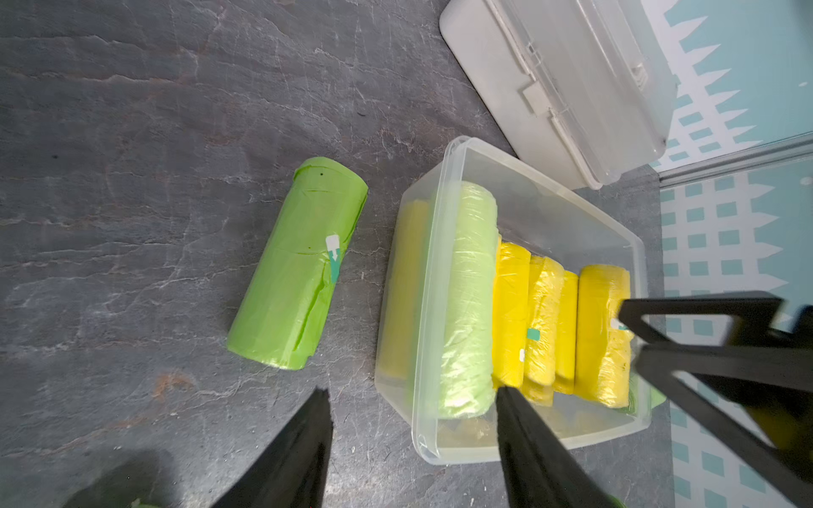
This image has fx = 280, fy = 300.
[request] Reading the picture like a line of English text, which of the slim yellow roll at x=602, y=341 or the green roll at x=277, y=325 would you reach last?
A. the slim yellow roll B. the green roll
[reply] A
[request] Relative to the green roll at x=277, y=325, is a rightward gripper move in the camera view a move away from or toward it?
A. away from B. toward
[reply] A
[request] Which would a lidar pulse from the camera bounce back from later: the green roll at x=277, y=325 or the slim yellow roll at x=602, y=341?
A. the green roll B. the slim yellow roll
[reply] B
